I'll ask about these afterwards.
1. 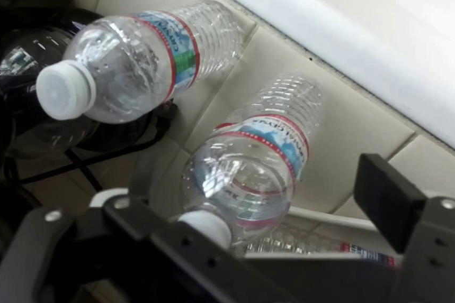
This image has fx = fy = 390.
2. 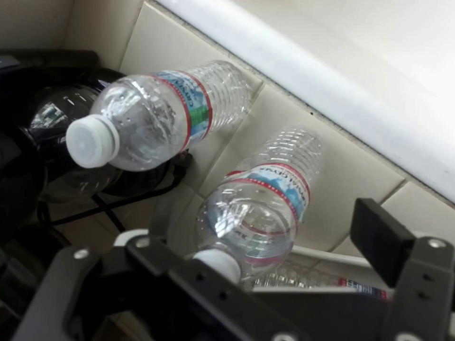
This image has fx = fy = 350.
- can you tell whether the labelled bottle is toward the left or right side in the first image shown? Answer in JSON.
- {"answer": "left"}
